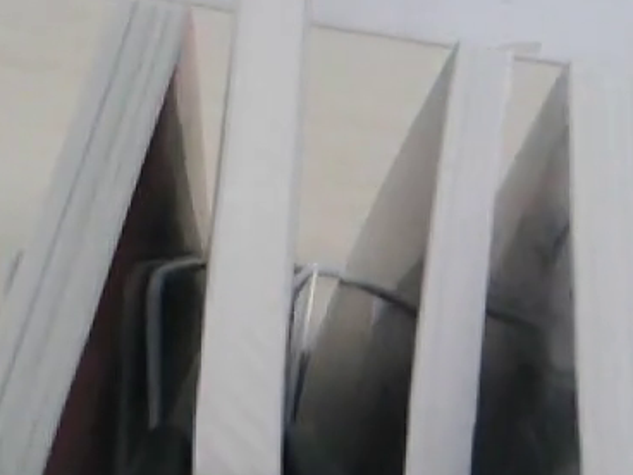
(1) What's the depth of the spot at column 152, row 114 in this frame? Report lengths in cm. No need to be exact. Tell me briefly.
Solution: Depth: 17cm.
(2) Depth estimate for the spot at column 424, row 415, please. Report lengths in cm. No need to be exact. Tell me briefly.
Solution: Depth: 15cm.
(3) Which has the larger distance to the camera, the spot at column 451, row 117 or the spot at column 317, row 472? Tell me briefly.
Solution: The spot at column 451, row 117 is deeper.
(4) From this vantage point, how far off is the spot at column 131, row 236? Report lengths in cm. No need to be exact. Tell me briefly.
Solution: Looks like 17cm.
